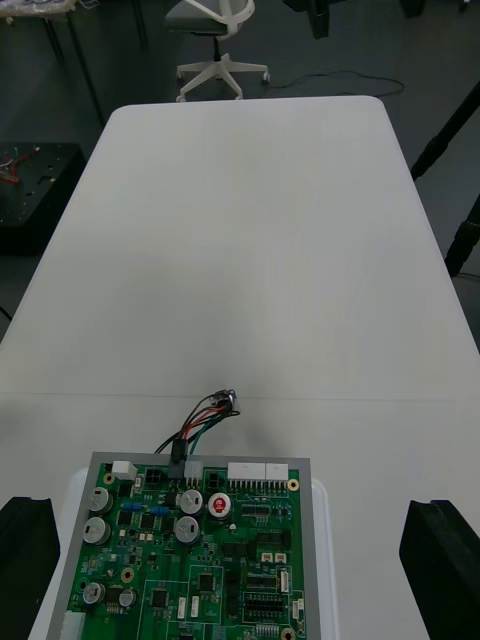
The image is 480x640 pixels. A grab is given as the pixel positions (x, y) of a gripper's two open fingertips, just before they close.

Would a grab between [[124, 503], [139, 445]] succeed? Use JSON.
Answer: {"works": true}

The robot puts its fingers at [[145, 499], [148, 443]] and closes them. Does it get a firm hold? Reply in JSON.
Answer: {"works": false, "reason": "slips"}

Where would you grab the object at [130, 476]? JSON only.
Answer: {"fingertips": [[101, 471], [153, 472]]}

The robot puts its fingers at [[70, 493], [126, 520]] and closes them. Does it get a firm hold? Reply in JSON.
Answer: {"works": true}

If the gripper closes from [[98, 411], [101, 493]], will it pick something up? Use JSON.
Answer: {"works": false, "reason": "finger_hits_object"}

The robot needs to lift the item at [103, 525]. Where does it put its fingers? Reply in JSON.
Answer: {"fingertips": [[64, 516], [125, 517]]}

